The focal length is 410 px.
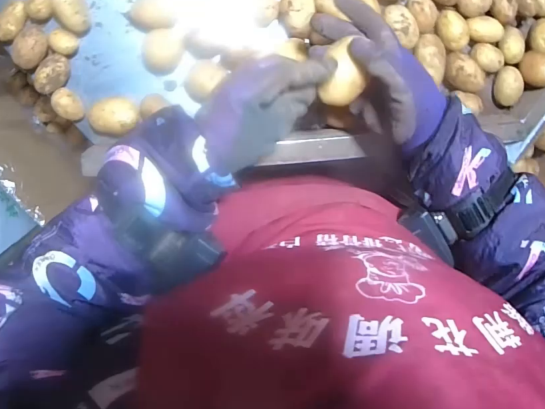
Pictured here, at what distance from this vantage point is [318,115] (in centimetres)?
42.6

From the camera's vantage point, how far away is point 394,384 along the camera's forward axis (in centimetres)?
14.1

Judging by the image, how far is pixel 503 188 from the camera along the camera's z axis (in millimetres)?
317

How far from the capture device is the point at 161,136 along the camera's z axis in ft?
1.052

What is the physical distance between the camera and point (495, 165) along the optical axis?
0.315m

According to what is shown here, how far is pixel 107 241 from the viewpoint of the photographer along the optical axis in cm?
29.1

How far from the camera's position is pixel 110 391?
158mm

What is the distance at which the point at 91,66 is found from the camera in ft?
1.376
